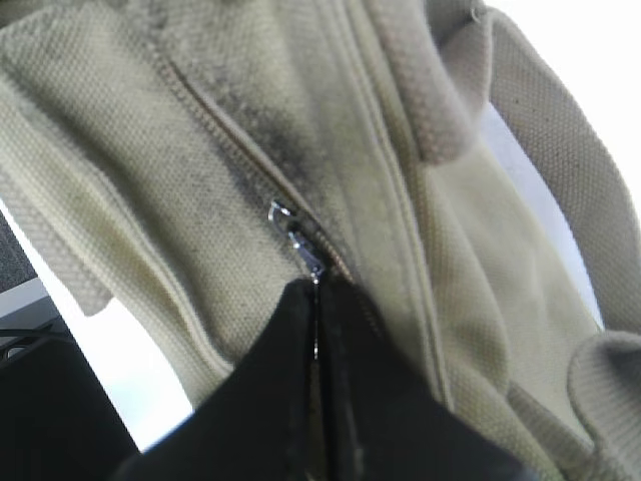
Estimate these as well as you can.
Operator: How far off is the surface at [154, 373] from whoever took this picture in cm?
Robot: I'd say 30.2 centimetres.
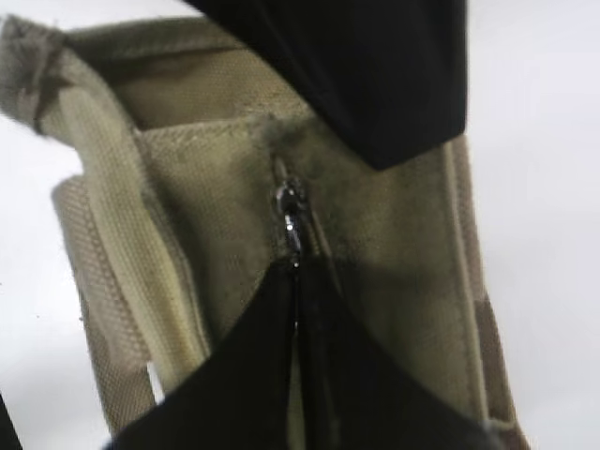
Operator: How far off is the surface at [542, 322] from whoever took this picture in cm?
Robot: I'd say 30.8 centimetres.
